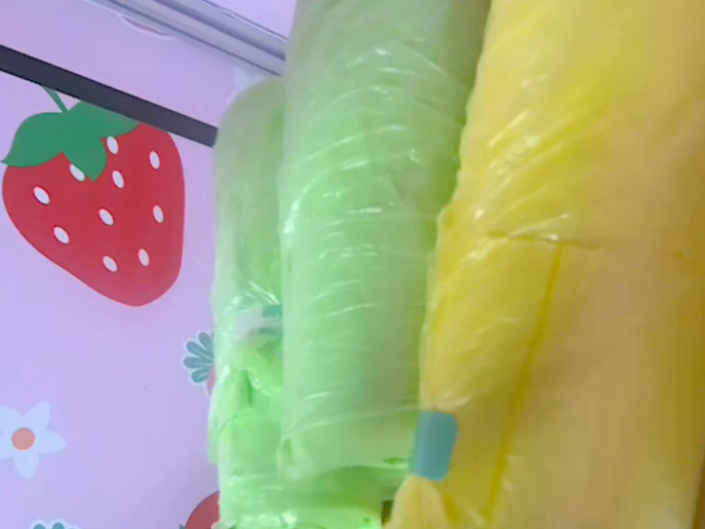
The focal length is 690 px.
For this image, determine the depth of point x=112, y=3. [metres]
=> Looks like 0.720 m.
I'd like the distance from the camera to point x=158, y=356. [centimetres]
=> Around 70.3 cm.
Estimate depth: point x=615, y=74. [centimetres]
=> It's 11.1 cm away.
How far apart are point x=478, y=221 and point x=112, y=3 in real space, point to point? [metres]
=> I get 0.690 m.
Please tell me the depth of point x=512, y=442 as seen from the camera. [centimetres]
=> Roughly 10.0 cm.
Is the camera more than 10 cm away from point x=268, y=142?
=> Yes.
